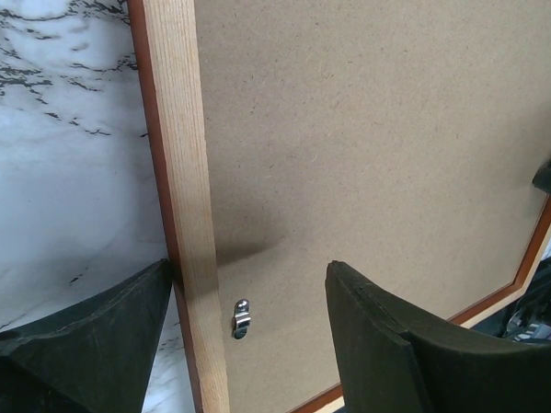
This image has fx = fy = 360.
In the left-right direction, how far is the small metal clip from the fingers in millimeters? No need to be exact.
left by 5 mm
